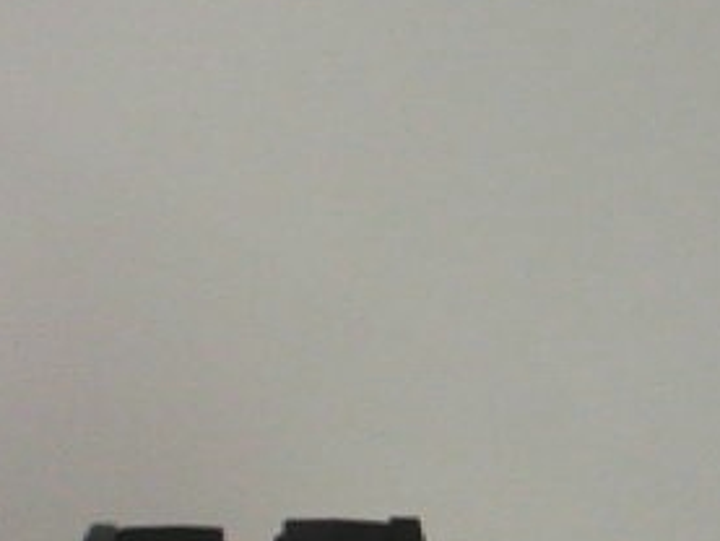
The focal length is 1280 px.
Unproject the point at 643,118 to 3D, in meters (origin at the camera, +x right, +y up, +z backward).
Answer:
(0.177, 0.095, -0.821)

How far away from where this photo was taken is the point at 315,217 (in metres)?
0.815

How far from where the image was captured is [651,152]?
82.2cm

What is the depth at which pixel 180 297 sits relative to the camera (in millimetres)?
813

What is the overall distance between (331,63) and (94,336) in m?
0.231

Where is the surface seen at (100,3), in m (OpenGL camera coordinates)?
(-0.165, 0.170, -0.805)

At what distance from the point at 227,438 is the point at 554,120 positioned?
0.950 feet

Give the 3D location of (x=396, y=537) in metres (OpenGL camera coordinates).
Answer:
(0.003, -0.023, -0.110)

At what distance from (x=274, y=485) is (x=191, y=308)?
126 millimetres

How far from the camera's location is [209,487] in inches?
32.19

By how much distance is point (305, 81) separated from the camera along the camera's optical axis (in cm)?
81.2

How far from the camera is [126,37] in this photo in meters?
0.806

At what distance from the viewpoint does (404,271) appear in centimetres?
81.8

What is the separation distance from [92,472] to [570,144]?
0.370 metres

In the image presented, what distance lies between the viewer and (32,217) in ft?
2.649

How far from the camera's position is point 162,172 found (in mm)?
810

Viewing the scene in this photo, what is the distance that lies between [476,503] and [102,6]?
1.302ft

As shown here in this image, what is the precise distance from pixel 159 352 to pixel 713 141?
0.373 metres
